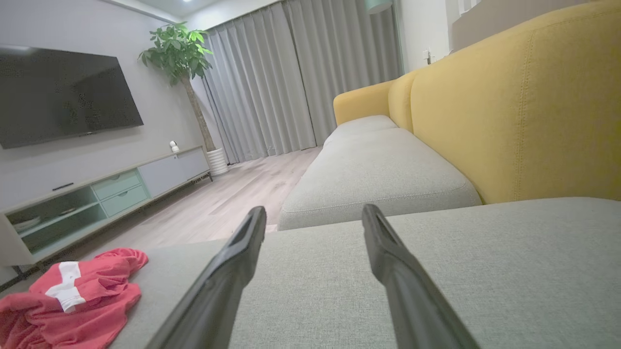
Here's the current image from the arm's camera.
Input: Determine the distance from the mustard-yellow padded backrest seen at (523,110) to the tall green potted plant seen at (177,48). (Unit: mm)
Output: 3567
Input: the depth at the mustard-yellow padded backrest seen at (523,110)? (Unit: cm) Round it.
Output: 46
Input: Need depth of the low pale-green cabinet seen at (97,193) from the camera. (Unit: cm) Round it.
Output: 183
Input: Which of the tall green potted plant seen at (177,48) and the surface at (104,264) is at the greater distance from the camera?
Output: tall green potted plant seen at (177,48)
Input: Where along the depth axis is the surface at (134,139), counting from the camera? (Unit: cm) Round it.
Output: 260
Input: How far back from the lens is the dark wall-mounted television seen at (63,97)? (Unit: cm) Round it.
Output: 191
